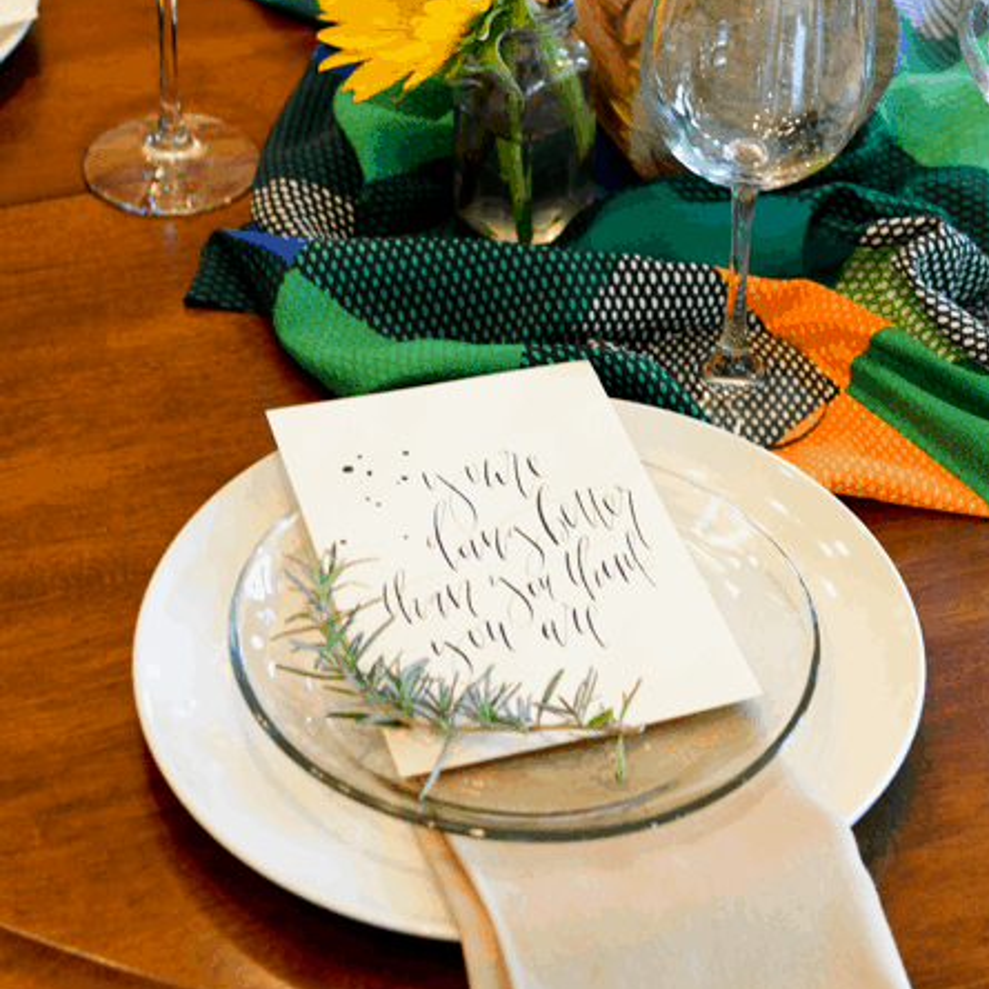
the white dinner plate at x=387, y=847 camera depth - 931 mm
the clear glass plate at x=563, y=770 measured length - 183 mm
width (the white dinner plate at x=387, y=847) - 260 mm
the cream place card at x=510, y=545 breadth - 142 mm
